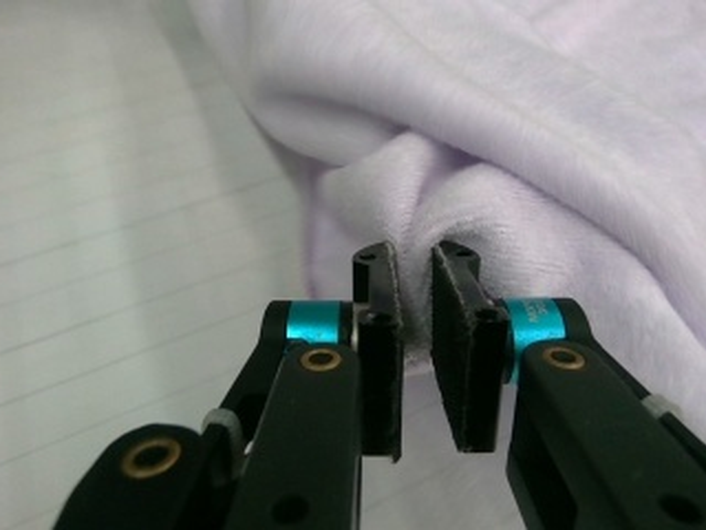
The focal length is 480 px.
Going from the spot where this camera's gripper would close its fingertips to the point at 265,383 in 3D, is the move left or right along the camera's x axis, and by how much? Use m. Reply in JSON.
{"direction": "left", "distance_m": 0.024}

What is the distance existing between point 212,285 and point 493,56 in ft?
0.431

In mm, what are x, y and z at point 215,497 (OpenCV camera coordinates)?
(-16, 27, 56)

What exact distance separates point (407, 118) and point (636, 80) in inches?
7.04

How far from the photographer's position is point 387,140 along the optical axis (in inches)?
6.52

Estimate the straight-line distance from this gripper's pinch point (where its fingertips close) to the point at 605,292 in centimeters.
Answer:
5.4

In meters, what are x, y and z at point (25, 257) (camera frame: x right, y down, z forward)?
(-0.129, -0.003, 0.190)

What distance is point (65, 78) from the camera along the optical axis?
25.1 centimetres

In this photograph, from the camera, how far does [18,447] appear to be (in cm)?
15.1

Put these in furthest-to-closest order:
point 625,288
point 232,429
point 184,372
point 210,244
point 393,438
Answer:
1. point 210,244
2. point 184,372
3. point 625,288
4. point 393,438
5. point 232,429

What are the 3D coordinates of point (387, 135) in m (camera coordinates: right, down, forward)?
(0.012, -0.045, 0.166)

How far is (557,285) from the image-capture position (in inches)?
4.84

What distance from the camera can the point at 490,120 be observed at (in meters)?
0.133

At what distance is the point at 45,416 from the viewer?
156mm

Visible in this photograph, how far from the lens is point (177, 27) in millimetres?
278

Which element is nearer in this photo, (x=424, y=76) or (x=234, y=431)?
(x=234, y=431)

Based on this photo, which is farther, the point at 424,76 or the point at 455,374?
the point at 424,76

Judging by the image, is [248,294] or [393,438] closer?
[393,438]

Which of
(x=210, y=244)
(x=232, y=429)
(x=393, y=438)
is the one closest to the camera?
(x=232, y=429)

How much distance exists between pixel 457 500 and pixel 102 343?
5.12 inches

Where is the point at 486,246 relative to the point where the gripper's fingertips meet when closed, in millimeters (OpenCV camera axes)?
(24, -11, 12)

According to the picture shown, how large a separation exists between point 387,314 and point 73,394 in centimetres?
13.1

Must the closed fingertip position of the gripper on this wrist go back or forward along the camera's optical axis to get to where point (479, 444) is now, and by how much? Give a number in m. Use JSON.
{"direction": "back", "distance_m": 0.027}

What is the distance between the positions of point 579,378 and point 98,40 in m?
0.305

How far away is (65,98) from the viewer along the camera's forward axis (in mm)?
243

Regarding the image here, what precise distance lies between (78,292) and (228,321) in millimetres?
59

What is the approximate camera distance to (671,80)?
256 mm
